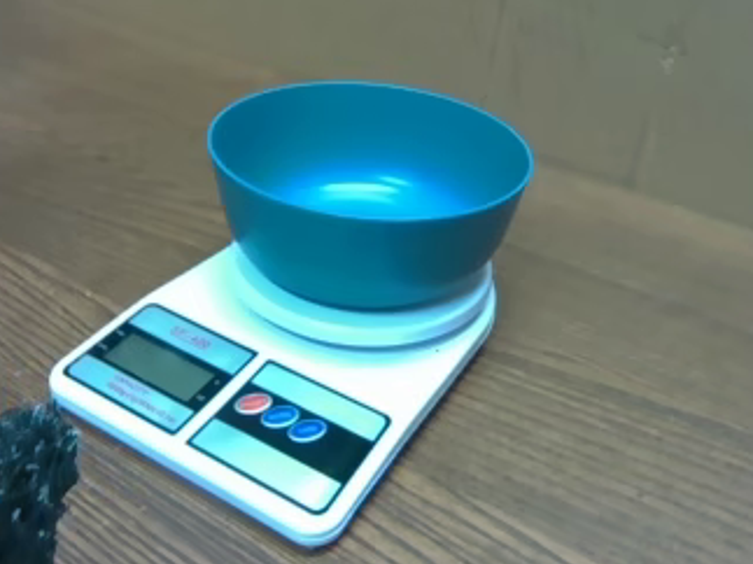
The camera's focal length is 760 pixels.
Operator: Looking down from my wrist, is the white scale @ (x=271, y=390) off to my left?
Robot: yes
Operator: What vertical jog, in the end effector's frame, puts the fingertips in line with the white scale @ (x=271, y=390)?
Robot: 15.6 centimeters down
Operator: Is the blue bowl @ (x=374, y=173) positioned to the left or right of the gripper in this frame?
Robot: left
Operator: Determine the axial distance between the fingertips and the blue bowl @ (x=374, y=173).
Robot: 35.8 centimeters
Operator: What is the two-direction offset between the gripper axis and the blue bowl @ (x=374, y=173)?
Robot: 4.6 centimeters left, 12.5 centimeters down
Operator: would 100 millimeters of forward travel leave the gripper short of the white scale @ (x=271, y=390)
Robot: yes
